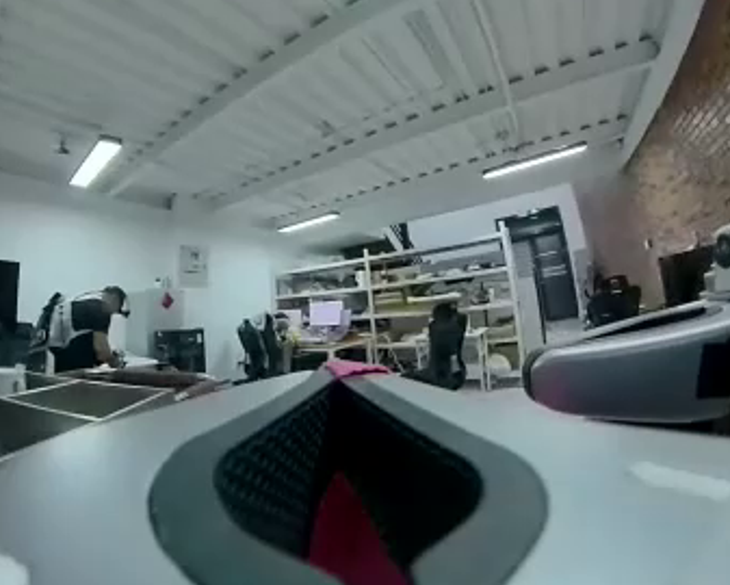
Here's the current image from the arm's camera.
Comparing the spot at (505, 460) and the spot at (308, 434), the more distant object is the spot at (308, 434).
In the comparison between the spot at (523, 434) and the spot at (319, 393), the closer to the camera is the spot at (523, 434).
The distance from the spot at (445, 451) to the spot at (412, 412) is 0.6 inches.
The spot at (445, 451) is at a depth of 2.8 inches.
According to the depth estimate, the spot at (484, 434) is 3.0 inches from the camera.
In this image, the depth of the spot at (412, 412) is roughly 3.4 inches.
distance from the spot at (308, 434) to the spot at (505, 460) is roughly 2.1 inches
